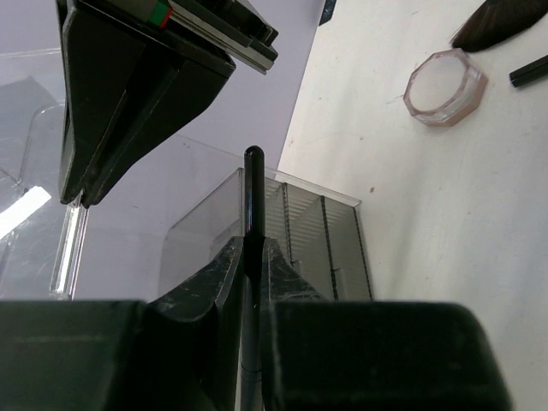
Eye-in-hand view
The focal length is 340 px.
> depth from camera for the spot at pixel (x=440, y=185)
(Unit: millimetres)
Maybe 311mm.
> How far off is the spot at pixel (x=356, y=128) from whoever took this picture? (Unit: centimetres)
It's about 43cm away.
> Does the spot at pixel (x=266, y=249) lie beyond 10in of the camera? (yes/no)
no
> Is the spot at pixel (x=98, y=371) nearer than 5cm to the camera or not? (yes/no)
yes
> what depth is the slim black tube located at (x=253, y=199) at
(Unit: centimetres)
Roughly 14cm.
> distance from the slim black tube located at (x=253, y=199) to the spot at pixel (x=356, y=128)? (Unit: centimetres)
That's roughly 33cm.
